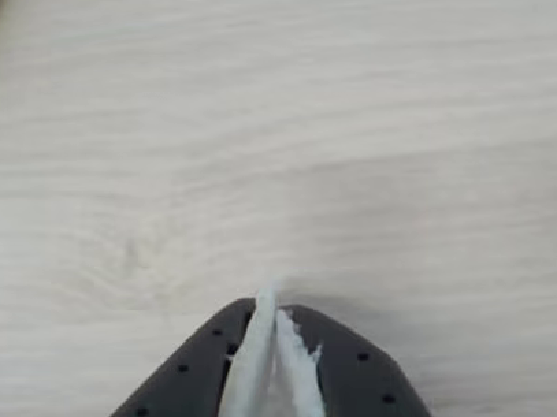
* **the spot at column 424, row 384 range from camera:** 11.4 centimetres.
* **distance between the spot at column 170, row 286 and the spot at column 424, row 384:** 7.1 centimetres.
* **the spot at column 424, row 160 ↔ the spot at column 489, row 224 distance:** 2.3 centimetres.
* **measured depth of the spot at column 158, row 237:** 13.1 centimetres.
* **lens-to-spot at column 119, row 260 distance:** 13.1 centimetres.
